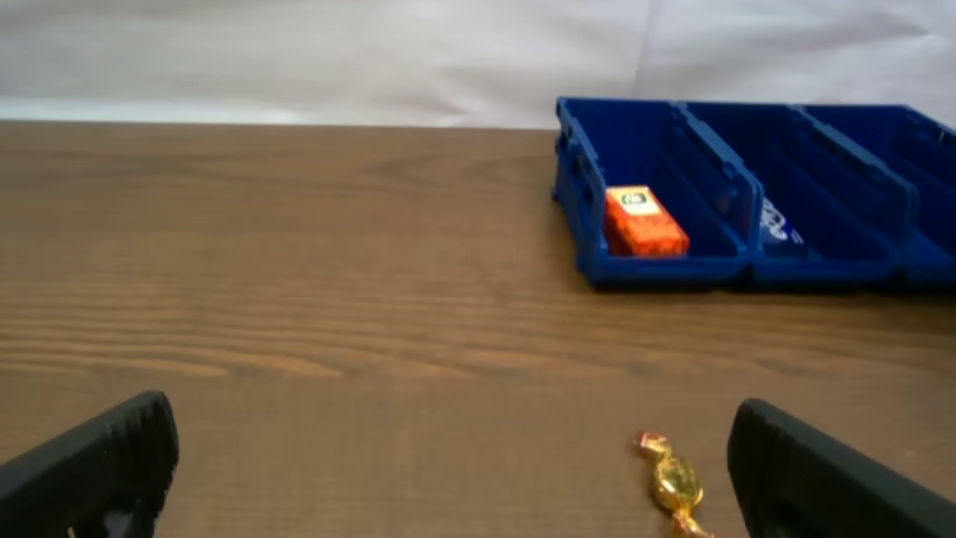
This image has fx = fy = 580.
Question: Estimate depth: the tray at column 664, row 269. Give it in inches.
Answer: ~14.4 in

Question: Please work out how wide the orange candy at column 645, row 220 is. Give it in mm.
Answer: ~45 mm

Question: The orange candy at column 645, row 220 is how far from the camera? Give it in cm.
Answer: ~37.8 cm

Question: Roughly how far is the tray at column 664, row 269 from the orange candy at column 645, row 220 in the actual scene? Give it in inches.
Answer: ~1.4 in

